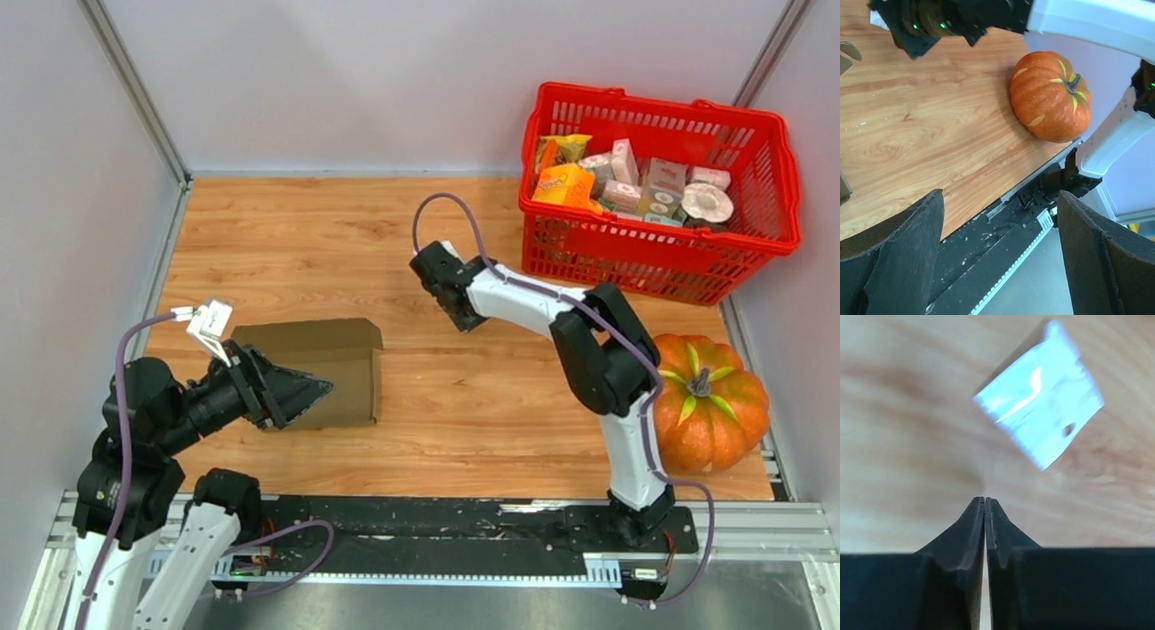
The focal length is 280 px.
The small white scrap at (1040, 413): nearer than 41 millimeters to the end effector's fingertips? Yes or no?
no
